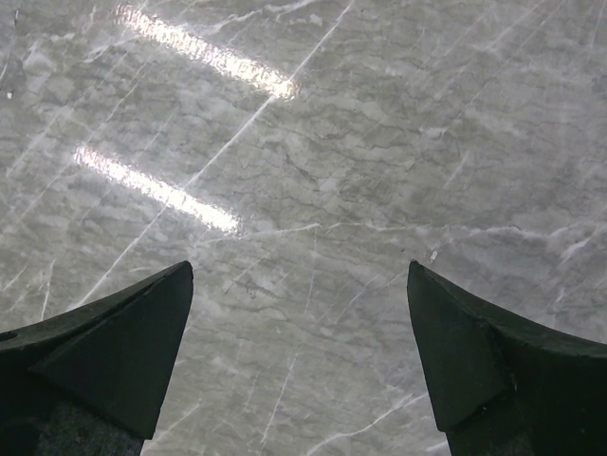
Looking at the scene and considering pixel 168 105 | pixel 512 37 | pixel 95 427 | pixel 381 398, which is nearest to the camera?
pixel 95 427

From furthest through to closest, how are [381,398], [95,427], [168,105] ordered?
1. [381,398]
2. [168,105]
3. [95,427]

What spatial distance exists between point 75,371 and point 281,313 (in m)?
0.208

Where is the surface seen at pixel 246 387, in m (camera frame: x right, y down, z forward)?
(-0.052, 0.128, 0.295)

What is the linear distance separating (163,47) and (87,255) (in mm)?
166

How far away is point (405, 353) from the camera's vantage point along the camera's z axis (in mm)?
275

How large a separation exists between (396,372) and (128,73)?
291mm

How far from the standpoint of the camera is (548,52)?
228 mm

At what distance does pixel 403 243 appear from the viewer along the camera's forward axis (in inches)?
10.24

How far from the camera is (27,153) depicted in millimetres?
279

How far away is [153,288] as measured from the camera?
11.4 centimetres

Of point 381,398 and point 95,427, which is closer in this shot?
point 95,427

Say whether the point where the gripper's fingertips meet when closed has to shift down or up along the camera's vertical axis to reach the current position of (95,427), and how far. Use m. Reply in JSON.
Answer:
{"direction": "down", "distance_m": 0.027}

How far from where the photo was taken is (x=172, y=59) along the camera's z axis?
254 millimetres

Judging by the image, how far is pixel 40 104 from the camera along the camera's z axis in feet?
0.888

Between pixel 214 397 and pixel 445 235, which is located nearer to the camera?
pixel 445 235

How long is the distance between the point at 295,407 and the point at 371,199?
0.174 m

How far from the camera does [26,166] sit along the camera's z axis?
0.281m

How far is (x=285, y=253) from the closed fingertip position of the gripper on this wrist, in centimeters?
12.3

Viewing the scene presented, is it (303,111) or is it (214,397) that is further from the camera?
(214,397)

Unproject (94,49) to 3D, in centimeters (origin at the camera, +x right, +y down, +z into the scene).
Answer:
(-15.2, -12.4, 25.9)

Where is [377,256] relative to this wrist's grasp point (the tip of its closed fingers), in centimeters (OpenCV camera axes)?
(5.3, 0.3, 11.5)

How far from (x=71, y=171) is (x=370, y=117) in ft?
0.735

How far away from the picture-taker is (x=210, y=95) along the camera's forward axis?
0.840 feet

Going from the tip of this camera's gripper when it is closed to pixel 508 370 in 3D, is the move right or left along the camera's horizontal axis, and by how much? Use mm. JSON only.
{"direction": "right", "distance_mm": 44}

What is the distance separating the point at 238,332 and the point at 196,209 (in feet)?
0.324

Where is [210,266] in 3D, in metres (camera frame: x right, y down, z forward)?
(-0.076, 0.030, 0.280)
